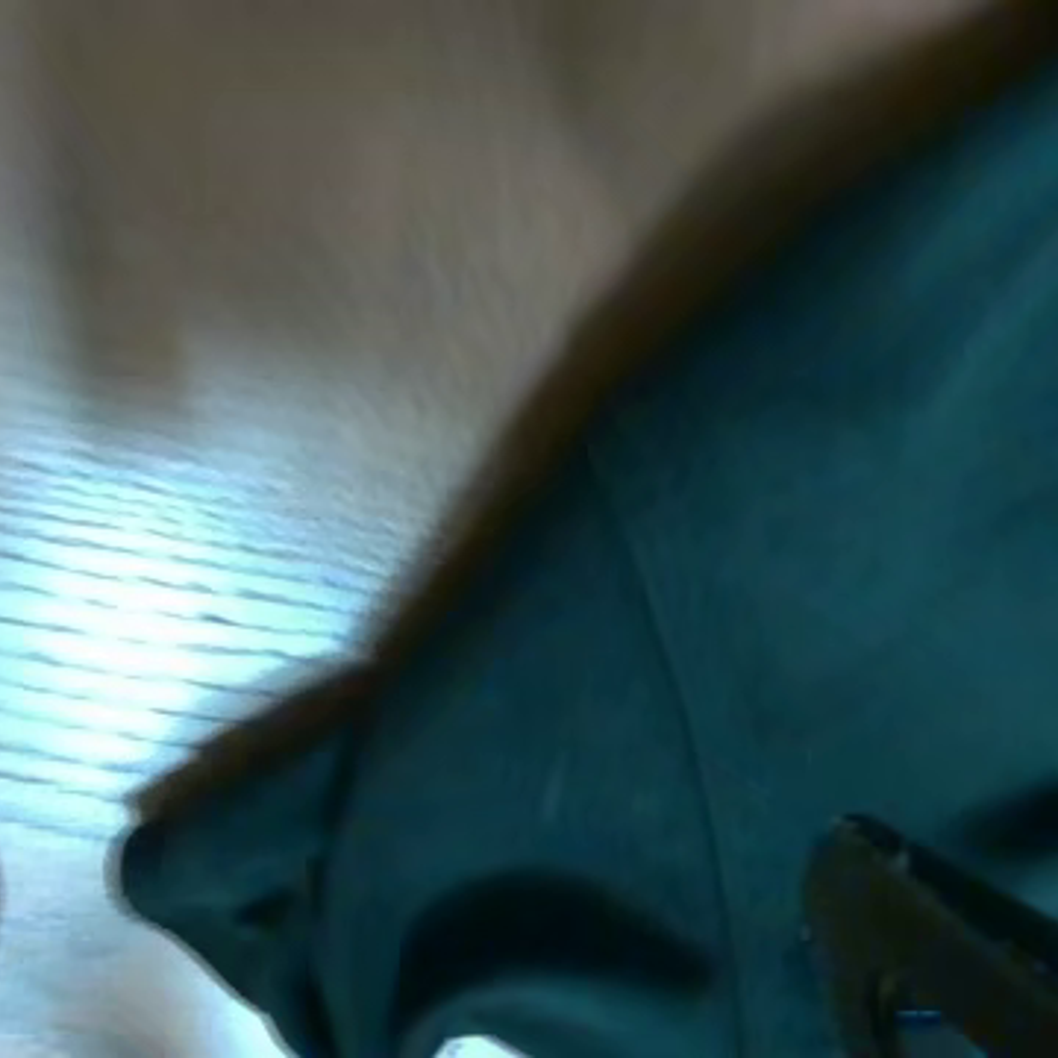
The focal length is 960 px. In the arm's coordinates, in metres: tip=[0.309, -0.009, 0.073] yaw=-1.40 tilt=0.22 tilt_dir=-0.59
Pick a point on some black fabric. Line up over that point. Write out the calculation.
Black fabric: at (912, 583)
Spot straight below the gripper: (332, 576)
Error right in the picture ≈ 0.112 m
Error up in the picture ≈ -0.003 m
Picture right, in the arm's axes = (cos(yaw), sin(yaw)) = (cos(-1.40), sin(-1.40)) = (0.170, -0.985)
Picture up, in the arm's axes = (-sin(yaw), cos(yaw)) = (0.985, 0.170)
Move = error right × picture right + error up × picture up = 0.112 × (0.170, -0.985) + (-0.003) × (0.985, 0.170) = (0.016, -0.111) m
Target = tip + move = (0.309, -0.009) + (0.016, -0.111) = (0.325, -0.120) m
Length of the move = √(0.016² + (-0.111)²) = 0.112 m
Lined up before moving (within 0.02 m)? 0.112 ≥ 0.02, so no
